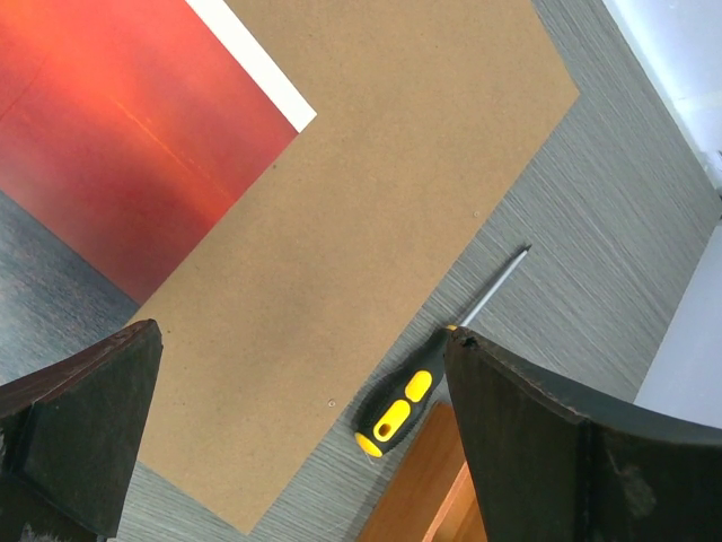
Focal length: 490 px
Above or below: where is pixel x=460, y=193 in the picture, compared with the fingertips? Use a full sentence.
Pixel x=460, y=193 appears above the fingertips in the picture.

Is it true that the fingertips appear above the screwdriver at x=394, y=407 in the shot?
Yes.

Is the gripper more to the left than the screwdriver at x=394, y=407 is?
yes

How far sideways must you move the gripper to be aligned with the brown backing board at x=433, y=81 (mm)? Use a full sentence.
Measured left/right from the fingertips, the brown backing board at x=433, y=81 sits 86 millimetres right.

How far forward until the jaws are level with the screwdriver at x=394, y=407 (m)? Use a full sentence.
The approach-axis offset between the TCP and the screwdriver at x=394, y=407 is 0.050 metres.

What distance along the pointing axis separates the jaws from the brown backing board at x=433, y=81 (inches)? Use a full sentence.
Ignoring sideways offset, the brown backing board at x=433, y=81 is ahead of the fingertips along the gripper's pointing direction by 8.8 inches.

